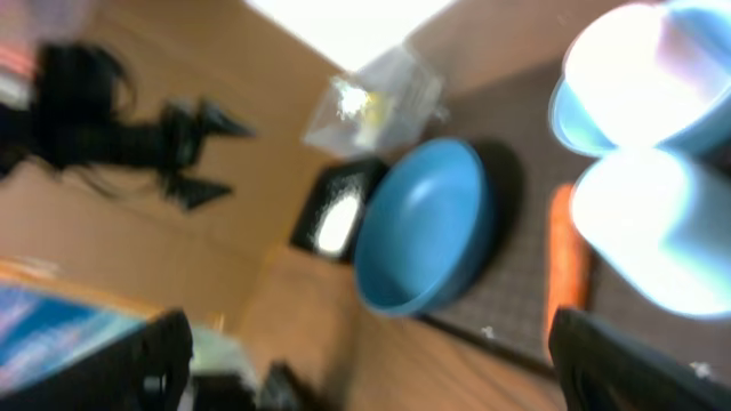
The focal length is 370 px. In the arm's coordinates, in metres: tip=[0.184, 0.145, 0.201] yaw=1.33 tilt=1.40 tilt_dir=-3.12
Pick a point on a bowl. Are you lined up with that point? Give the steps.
Bowl: pixel (427, 227)
Spot straight below the gripper: below the picture
Gap right in the picture ≈ -0.147 m
Gap up in the picture ≈ 0.264 m
Picture right, in the arm's axes = (cos(yaw), sin(yaw)) = (cos(1.33), sin(1.33)) = (0.238, 0.971)
Picture up, in the arm's axes = (-sin(yaw), cos(yaw)) = (-0.971, 0.238)
Move = gap right * picture right + gap up * picture up = -0.147 * (0.238, 0.971) + 0.264 * (-0.971, 0.238) = (-0.291, -0.080) m
Target = tip + move = (0.184, 0.145) + (-0.291, -0.080) = (-0.107, 0.065) m
Length of the move = sqrt((-0.291)^2 + (-0.080)^2) = 0.302 m
Lined up (within 0.02 m)? 0.302 >= 0.02, so no
